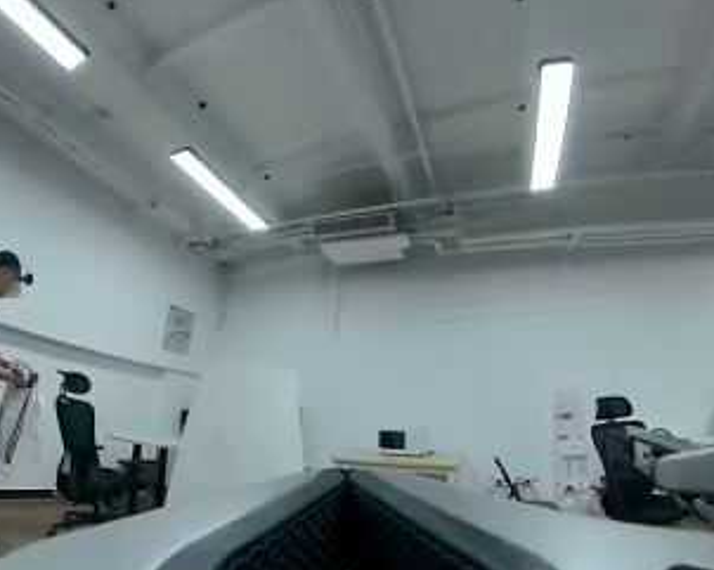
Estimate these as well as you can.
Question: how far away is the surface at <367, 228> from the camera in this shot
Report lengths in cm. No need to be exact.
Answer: 390

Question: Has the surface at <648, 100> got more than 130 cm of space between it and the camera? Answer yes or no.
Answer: Yes.

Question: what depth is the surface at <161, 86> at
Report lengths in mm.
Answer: 2536

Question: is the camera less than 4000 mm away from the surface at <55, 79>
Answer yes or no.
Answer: Yes.

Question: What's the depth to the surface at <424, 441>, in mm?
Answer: 3304

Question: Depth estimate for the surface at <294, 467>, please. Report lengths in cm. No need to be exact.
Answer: 37

